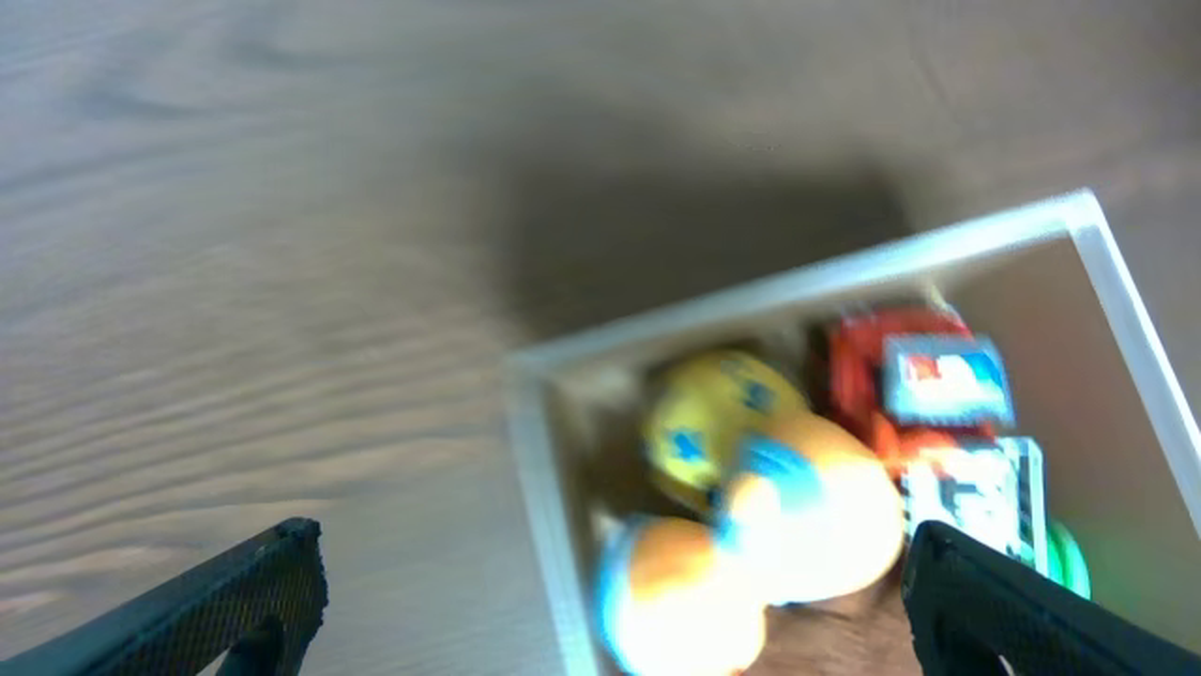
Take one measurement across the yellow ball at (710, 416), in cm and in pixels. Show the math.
Real size ~ 6.1 cm
Edge pixels: (654, 479), (761, 361)
Size in pixels = sqrt((761 - 654)**2 + (479 - 361)**2) = 159 px
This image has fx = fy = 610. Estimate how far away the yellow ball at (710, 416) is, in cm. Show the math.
Depth = focal length * real size / size in pixels = 610 * 6.1 / 159 = 23.4 cm
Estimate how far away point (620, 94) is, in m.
0.311
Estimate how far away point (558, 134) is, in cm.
31.0
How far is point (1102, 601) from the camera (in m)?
0.224
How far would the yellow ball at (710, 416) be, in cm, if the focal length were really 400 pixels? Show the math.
Depth = focal length * real size / size in pixels = 400 * 6.1 / 159 = 15.3 cm
